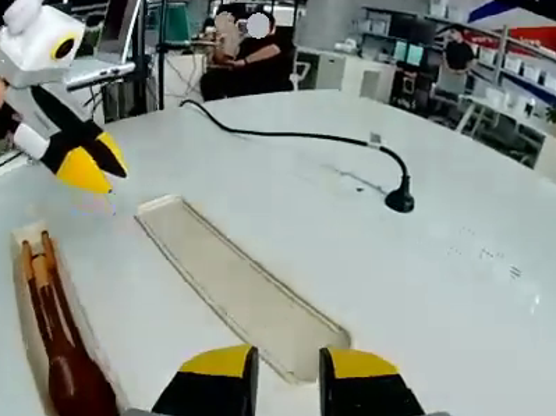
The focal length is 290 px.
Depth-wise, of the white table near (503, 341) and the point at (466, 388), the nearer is the point at (466, 388).
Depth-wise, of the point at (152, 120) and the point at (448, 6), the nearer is the point at (152, 120).
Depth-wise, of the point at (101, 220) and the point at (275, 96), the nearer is the point at (101, 220).
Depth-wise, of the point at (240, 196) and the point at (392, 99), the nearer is the point at (240, 196).
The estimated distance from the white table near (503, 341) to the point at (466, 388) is 7 cm.
